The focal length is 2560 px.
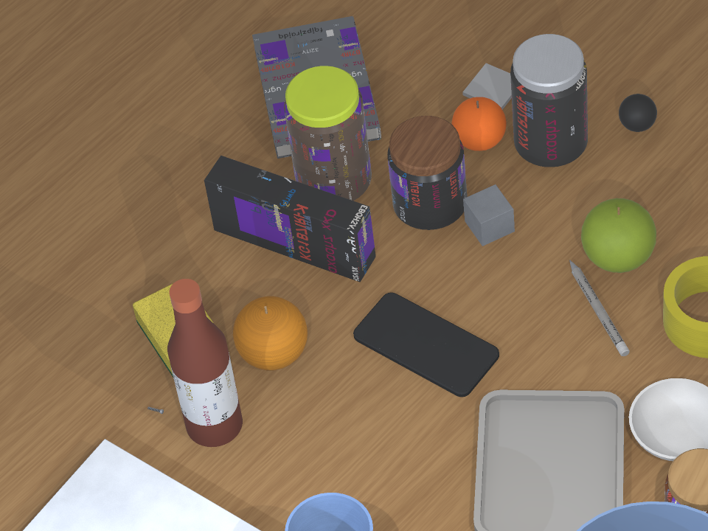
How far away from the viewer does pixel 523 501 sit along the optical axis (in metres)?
2.583

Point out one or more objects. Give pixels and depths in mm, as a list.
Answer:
- bottle (202, 370): 2550 mm
- pen (599, 310): 2711 mm

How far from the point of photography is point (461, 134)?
284.1cm

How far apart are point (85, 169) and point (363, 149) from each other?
1.095 feet

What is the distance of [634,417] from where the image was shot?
261.4cm

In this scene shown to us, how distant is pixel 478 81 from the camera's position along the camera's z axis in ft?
9.604

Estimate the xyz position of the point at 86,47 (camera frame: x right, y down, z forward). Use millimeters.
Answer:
(-316, -257, 3018)

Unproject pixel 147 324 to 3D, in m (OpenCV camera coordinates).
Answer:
(-0.219, 0.062, 2.720)

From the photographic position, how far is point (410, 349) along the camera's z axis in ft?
8.866

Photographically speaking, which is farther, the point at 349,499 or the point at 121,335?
the point at 121,335

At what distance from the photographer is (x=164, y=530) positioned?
2.569 m

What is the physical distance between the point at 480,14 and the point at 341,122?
1.118ft

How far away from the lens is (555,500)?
2.580 metres

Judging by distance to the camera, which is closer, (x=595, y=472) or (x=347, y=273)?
(x=595, y=472)

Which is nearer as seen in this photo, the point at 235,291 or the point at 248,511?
the point at 248,511

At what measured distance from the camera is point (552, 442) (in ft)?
8.606

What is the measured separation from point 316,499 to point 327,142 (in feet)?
1.444

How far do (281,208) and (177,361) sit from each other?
26.0 centimetres
